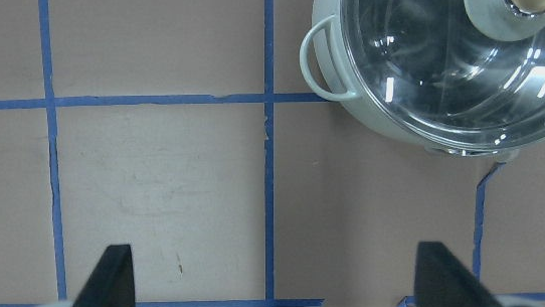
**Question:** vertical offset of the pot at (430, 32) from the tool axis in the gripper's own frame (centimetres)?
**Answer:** You'd move 8.0 centimetres up.

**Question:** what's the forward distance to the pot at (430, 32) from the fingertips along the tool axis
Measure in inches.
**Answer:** Approximately 13.0 inches.

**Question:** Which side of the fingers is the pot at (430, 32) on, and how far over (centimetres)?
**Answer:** It comes to 16.9 centimetres to the right.

